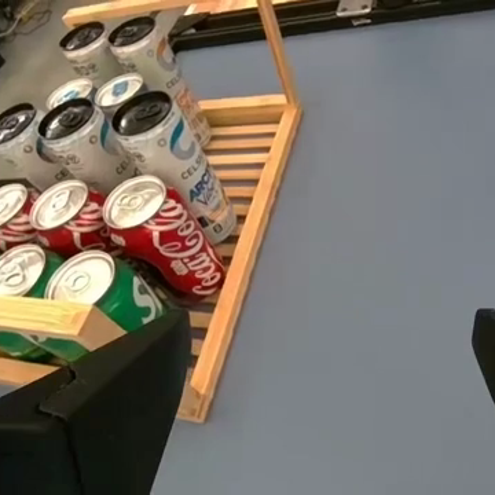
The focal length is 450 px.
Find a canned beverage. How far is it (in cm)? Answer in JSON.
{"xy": [164, 149], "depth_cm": 34.6}
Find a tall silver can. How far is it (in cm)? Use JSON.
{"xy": [84, 41], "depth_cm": 46.0}
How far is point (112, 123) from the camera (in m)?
0.35
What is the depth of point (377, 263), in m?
0.40
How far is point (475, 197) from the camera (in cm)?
42.2
